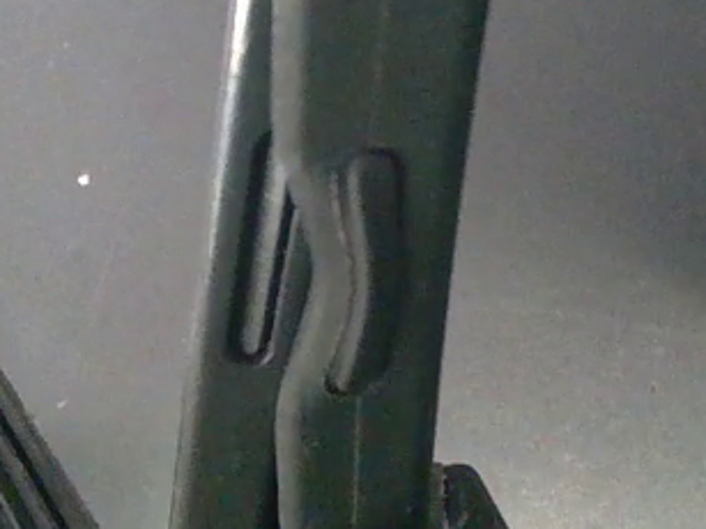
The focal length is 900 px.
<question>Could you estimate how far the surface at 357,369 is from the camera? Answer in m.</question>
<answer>0.062</answer>
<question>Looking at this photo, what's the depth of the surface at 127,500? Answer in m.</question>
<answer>0.365</answer>
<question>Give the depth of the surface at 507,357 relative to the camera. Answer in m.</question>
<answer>0.247</answer>
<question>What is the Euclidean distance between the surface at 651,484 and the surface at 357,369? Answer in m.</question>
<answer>0.172</answer>
